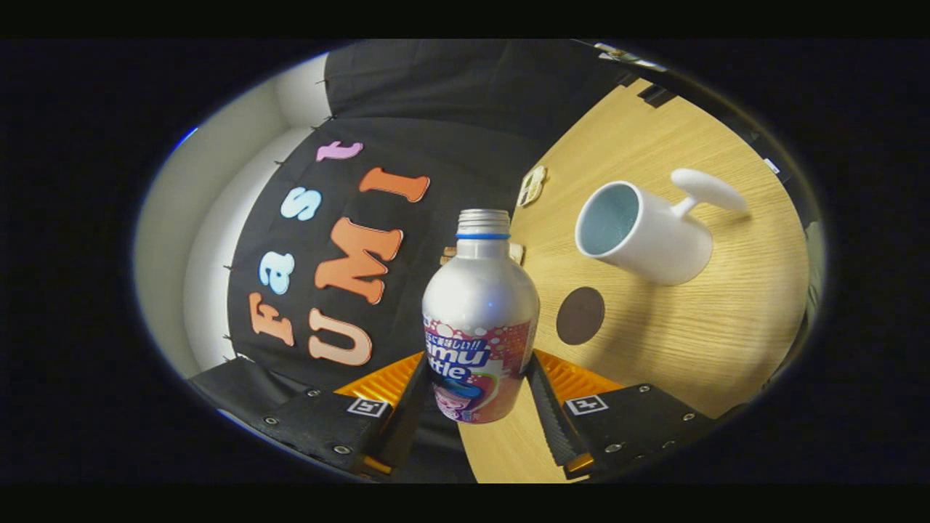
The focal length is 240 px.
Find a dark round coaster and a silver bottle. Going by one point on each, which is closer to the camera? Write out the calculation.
Dark round coaster: pixel (580, 315), depth: about 25.5 cm
Silver bottle: pixel (479, 319), depth: about 9.9 cm
Depths: 9.9 < 25.5
Answer: silver bottle
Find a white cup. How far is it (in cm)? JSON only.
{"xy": [644, 231], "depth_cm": 10.9}
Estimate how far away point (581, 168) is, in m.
0.339
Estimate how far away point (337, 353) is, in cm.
76.8
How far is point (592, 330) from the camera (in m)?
0.225
